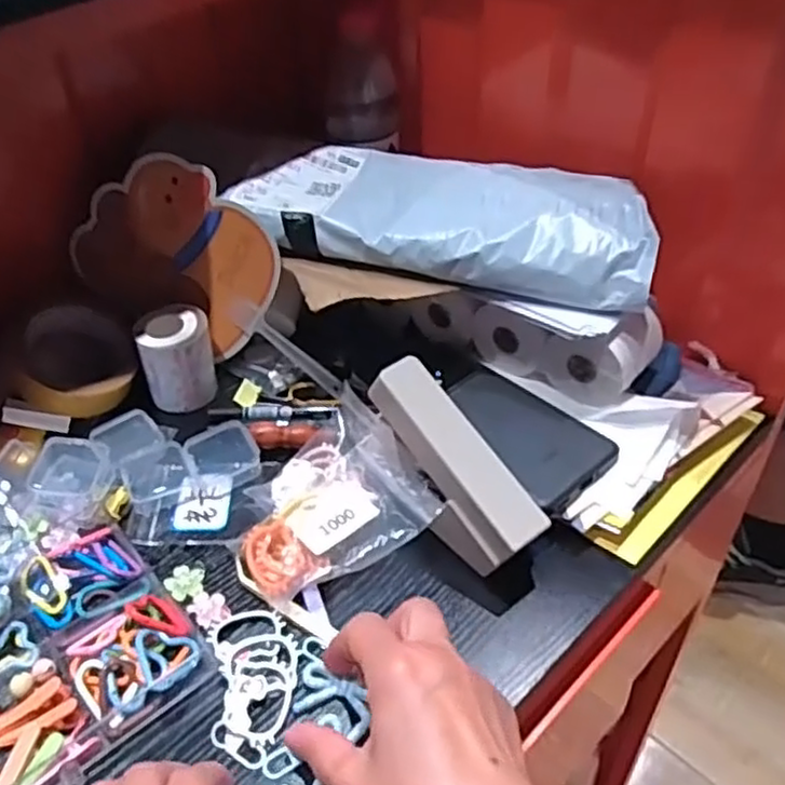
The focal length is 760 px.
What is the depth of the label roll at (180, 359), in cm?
58.8
